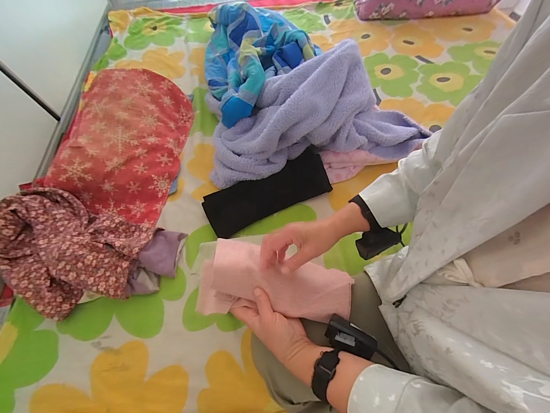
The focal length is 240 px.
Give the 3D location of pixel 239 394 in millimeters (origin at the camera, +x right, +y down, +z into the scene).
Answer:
(-70, 368, 479)

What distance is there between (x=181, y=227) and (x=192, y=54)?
870 mm

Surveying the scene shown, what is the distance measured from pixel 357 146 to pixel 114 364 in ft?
2.50

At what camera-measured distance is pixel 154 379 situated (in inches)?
19.33

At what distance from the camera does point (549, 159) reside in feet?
0.52

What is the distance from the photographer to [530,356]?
0.17m

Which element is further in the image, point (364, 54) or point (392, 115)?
point (364, 54)

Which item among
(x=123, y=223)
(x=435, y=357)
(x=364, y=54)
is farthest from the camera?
(x=364, y=54)

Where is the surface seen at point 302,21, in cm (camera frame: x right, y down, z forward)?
(13.9, -92.1, 121.9)

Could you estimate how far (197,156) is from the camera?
798mm

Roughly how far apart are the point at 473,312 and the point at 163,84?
990 mm

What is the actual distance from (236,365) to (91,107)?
86.8 cm

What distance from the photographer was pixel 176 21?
1.24 metres

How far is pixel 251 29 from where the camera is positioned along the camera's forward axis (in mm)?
891

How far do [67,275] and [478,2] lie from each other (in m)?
1.92

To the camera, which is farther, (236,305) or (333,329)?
(236,305)

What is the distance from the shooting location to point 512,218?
18.1cm

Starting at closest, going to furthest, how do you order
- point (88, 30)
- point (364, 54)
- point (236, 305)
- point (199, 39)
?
point (236, 305) < point (364, 54) < point (199, 39) < point (88, 30)

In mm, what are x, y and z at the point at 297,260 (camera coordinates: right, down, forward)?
(34, 83, 376)

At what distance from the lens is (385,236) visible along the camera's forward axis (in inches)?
15.59

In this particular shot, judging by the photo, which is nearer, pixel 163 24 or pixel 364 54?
pixel 364 54

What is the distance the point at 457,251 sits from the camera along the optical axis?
0.733ft

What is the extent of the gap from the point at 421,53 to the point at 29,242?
152.4 centimetres
